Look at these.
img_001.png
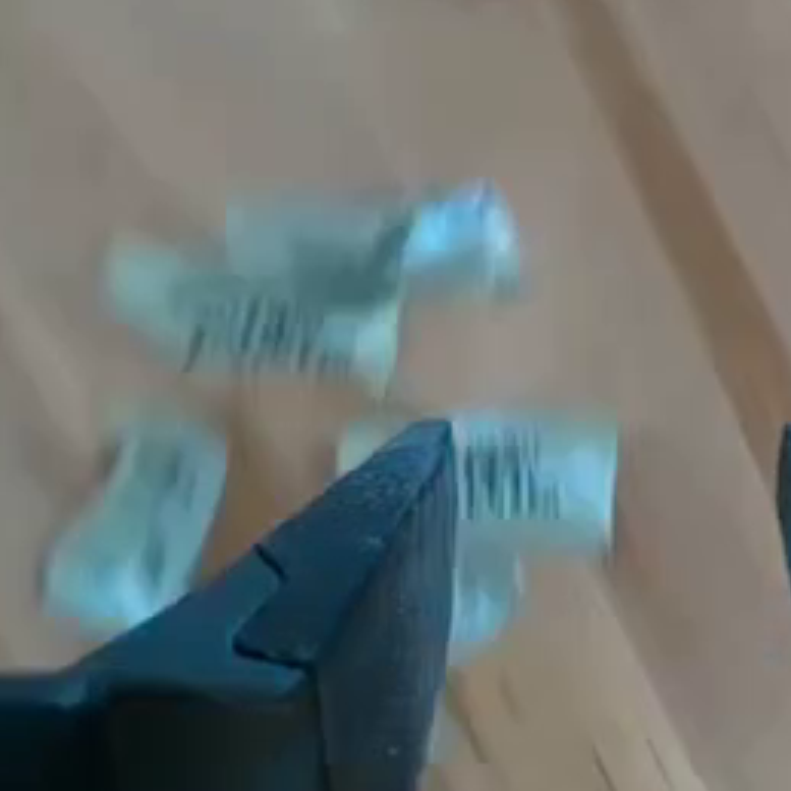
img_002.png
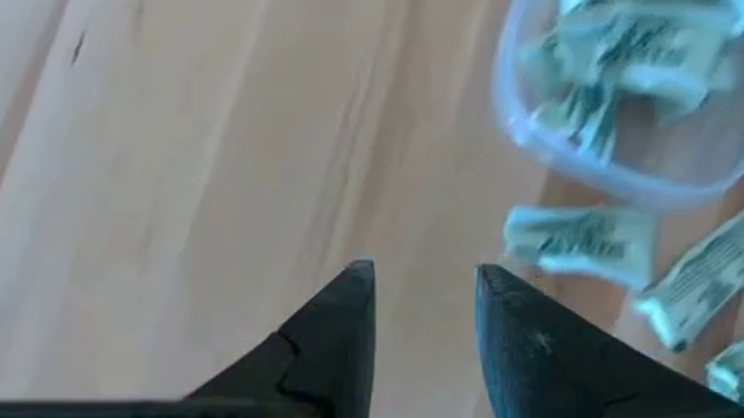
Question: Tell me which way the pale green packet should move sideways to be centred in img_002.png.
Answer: Left

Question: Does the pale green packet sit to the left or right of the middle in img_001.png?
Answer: Left

